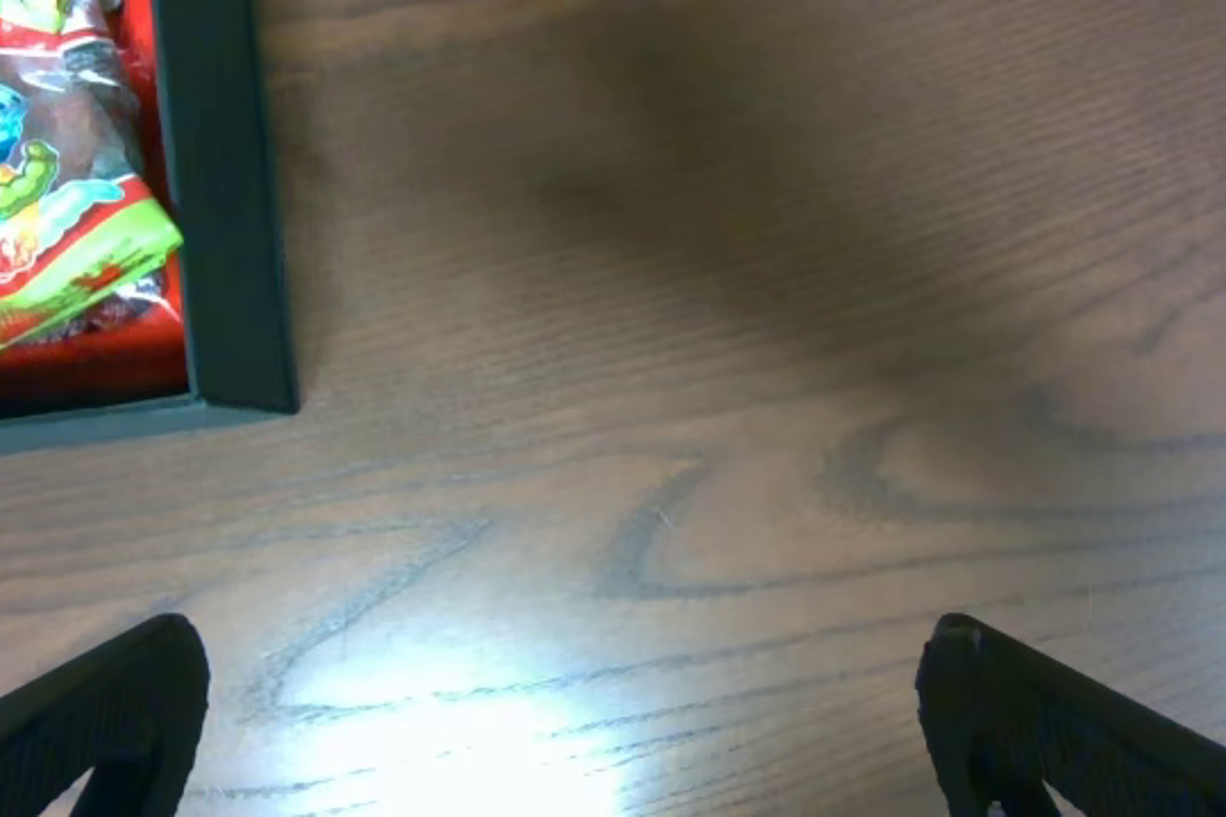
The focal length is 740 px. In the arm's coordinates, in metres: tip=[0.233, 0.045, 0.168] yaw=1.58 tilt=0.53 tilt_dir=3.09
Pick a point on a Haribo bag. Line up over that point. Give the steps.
Haribo bag: pixel (3, 216)
Going straight down, the gripper lands at: (545, 545)
Gap right in the picture ~ -0.140 m
Gap up in the picture ~ 0.091 m
Picture right, in the arm's axes = (cos(yaw), sin(yaw)) = (cos(1.58), sin(1.58)) = (-0.009, 1.000)
Picture up, in the arm's axes = (-sin(yaw), cos(yaw)) = (-1.000, -0.009)
Move = gap right * picture right + gap up * picture up = -0.140 * (-0.009, 1.000) + 0.091 * (-1.000, -0.009) = (-0.090, -0.141) m
Target = tip + move = (0.233, 0.045) + (-0.090, -0.141) = (0.143, -0.096) m
Length of the move = sqrt((-0.090)**2 + (-0.141)**2) = 0.167 m
Lined up before moving (within 0.02 m)? 0.167 >= 0.02, so no
